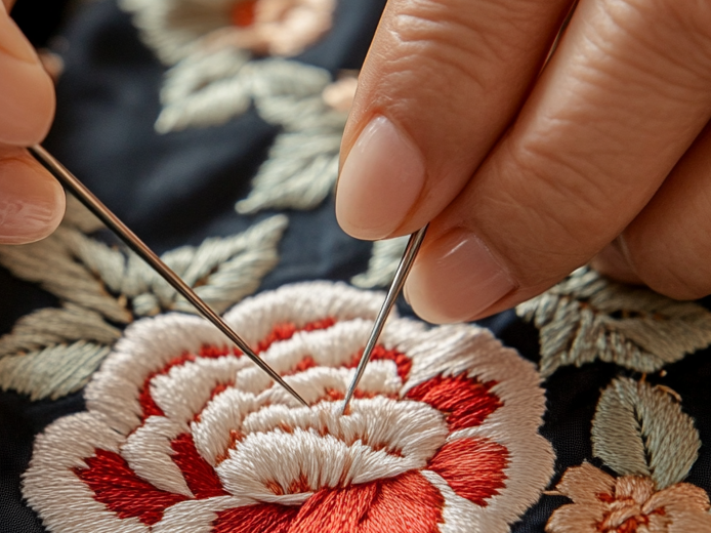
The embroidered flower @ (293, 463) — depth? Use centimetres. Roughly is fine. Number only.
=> 16
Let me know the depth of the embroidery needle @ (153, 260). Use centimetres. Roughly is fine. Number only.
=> 16
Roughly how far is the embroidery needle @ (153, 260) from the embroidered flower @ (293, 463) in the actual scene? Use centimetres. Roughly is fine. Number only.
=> 3
